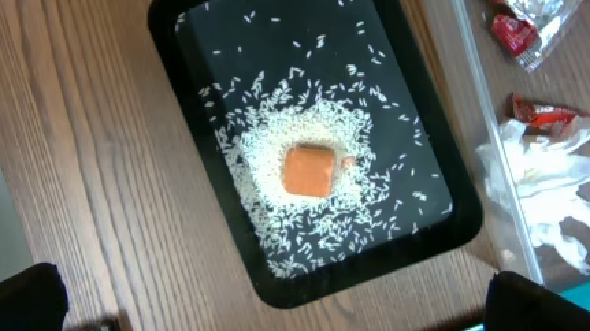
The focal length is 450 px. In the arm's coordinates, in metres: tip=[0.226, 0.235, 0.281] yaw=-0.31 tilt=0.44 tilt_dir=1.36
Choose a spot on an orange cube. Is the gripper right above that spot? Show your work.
Orange cube: pixel (310, 163)
Where the gripper would land: (289, 168)
Offset right in the picture ≈ 0.016 m
Offset up in the picture ≈ 0.004 m
Picture right, in the arm's axes = (cos(yaw), sin(yaw)) = (cos(-0.31), sin(-0.31)) = (0.952, -0.305)
Picture up, in the arm's axes = (-sin(yaw), cos(yaw)) = (0.305, 0.952)
Move = offset right × picture right + offset up × picture up = 0.016 × (0.952, -0.305) + 0.004 × (0.305, 0.952) = (0.016, -0.001) m
Goal = tip + move = (0.226, 0.235) + (0.016, -0.001) = (0.242, 0.234) m
Distance to move = √(0.016² + (-0.001)²) = 0.016 m
Lined up (within 0.02 m)? 0.016 < 0.02, so yes
